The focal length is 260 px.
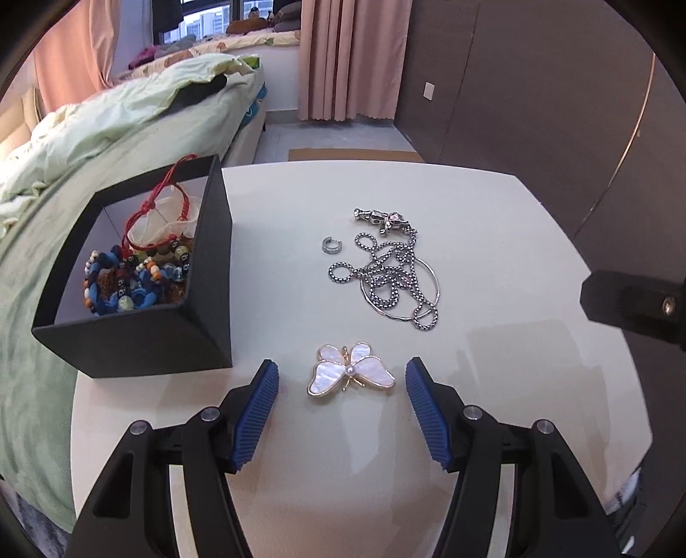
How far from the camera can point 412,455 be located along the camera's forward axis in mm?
104

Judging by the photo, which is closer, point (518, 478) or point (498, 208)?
point (518, 478)

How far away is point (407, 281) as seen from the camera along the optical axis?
0.164m

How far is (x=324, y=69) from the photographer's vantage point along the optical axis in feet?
3.500

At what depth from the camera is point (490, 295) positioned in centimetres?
16.2

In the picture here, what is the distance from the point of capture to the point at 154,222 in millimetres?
136

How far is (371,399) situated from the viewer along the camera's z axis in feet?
0.395

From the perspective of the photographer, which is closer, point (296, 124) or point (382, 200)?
point (382, 200)

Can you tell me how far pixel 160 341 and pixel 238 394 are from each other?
4.1 cm

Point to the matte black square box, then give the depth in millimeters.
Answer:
(206, 275), 104 millimeters

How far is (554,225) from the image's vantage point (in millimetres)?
223

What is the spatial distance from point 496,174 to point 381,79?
1.410 metres

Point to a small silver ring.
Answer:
(330, 246)

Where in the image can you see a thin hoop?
(437, 286)

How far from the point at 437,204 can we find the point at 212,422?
22.9 cm

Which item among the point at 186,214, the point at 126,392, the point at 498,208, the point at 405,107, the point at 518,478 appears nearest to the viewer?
the point at 518,478

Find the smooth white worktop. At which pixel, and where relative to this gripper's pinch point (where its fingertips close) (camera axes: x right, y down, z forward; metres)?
[493,386], offset (0.086, 0.018, -0.005)

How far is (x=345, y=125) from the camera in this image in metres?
1.432

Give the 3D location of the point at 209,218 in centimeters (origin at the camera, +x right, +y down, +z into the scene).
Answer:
(-6.6, -3.8, 11.6)

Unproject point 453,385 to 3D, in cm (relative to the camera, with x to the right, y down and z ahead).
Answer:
(5.9, 4.9, 12.6)

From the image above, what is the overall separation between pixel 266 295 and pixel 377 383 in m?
0.081
